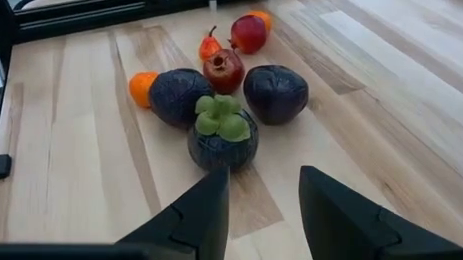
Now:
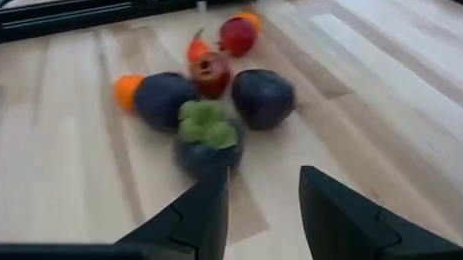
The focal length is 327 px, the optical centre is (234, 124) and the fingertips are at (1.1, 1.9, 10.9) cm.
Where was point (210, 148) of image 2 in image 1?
[226, 141]
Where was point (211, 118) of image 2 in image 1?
[227, 112]
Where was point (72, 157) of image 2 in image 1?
[91, 152]
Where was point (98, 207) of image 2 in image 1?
[117, 201]
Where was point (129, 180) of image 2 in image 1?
[146, 175]
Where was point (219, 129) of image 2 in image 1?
[234, 122]
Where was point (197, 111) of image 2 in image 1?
[213, 105]
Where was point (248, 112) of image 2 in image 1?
[261, 107]
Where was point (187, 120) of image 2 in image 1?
[203, 114]
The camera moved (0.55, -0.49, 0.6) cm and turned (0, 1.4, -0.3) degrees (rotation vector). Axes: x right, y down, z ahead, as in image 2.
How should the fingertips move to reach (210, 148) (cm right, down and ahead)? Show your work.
Same point in image 1: (226, 141)
Lens distortion: small
With the camera's turn undone = (226, 141) rotated by (0, -1.4, 0.3) degrees = (218, 141)
Parallax in x = 218 - 210 = 8 px, too small to triangulate
Estimated depth: about 25.3 cm
Right of the camera = (x - centre x) * depth / focal length = (210 - 234) * 25.3 / 327 = -1.9 cm
Down from the camera = (y - centre y) * depth / focal length = (148 - 124) * 25.3 / 327 = 1.9 cm
Offset = (right, down, depth) - fingertips = (-1.9, 1.9, 25.3) - (1.1, 1.9, 10.9) = (-3.0, 0.0, 14.4) cm
Would closing now pinch that exact spot? no
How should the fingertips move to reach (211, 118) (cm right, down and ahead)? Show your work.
Same point in image 1: (227, 112)
Lens distortion: small
With the camera's turn undone = (227, 112) rotated by (0, -1.4, 0.3) degrees = (219, 112)
Parallax in x = 219 - 211 = 8 px, too small to triangulate
Estimated depth: about 25.8 cm
Right of the camera = (x - centre x) * depth / focal length = (211 - 234) * 25.8 / 327 = -1.8 cm
Down from the camera = (y - centre y) * depth / focal length = (118 - 124) * 25.8 / 327 = -0.5 cm
Offset = (right, down, depth) - fingertips = (-1.8, -0.5, 25.8) - (1.1, 1.9, 10.9) = (-2.9, -2.4, 14.9) cm
Would closing now pinch that exact spot? no
